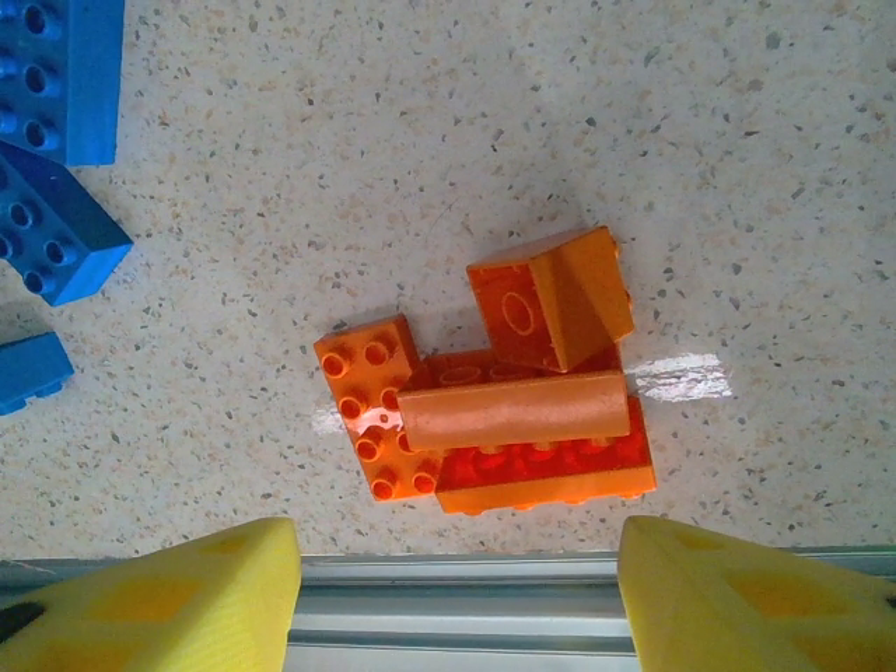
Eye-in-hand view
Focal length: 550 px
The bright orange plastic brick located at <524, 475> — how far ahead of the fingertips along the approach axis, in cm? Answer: 5.6 cm
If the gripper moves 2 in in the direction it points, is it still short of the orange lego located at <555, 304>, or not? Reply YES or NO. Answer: YES
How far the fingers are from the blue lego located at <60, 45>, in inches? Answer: 7.1 in
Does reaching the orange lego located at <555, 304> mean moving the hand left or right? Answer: Right
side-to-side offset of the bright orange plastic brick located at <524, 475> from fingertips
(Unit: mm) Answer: Right: 20 mm
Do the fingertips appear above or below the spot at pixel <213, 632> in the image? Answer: Above
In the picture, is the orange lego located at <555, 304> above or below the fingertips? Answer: Above
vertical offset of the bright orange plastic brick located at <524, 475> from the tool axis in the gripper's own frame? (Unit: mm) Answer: Down: 32 mm
